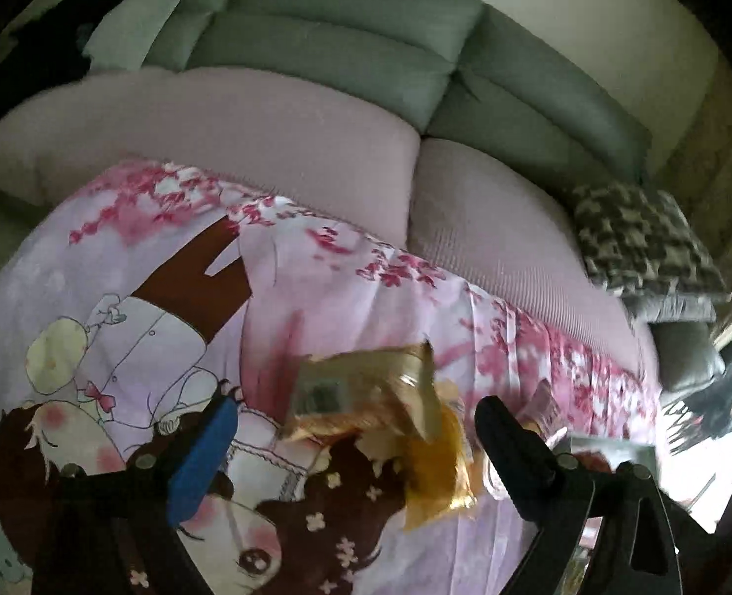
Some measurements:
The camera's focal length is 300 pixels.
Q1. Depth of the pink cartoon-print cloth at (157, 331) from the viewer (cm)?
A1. 17.5

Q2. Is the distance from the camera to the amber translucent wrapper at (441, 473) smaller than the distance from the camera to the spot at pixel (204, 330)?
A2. yes

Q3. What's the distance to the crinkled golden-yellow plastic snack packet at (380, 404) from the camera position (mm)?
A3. 160

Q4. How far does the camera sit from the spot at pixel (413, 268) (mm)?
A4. 313

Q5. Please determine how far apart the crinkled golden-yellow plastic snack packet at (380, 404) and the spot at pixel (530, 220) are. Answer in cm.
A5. 52.0

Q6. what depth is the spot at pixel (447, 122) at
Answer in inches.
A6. 28.4

